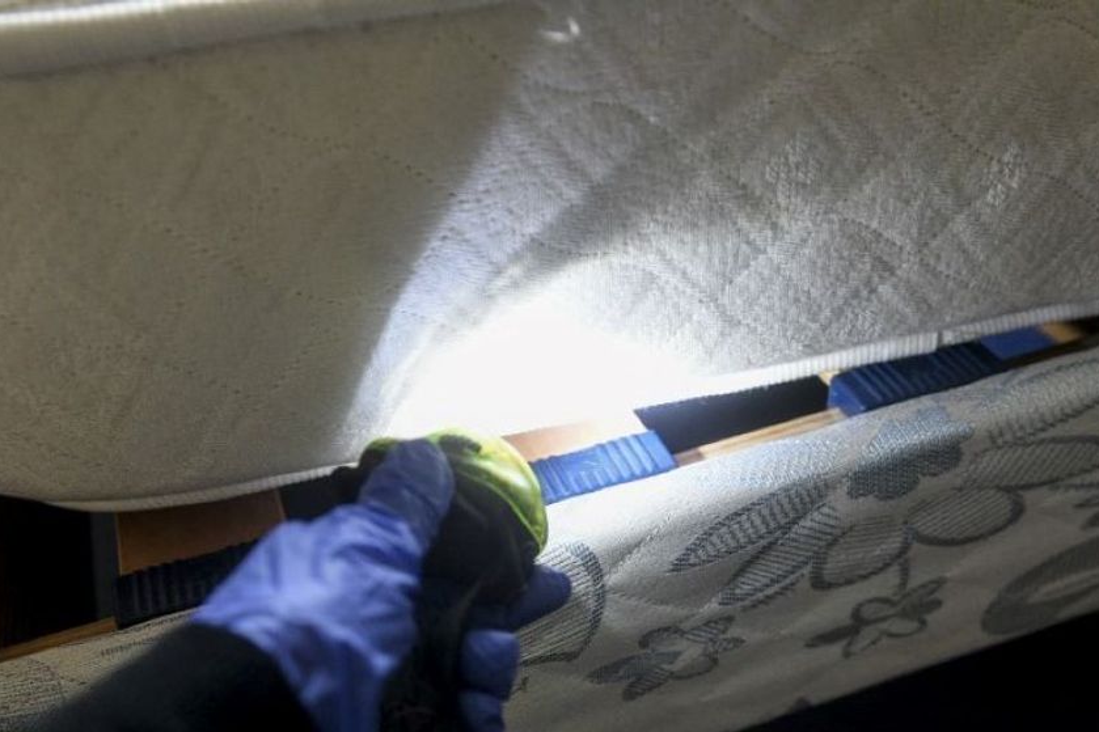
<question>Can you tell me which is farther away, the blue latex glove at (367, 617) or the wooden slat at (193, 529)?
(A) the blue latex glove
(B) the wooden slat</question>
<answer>(B)</answer>
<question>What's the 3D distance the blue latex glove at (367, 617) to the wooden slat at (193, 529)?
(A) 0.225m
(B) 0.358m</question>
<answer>(A)</answer>
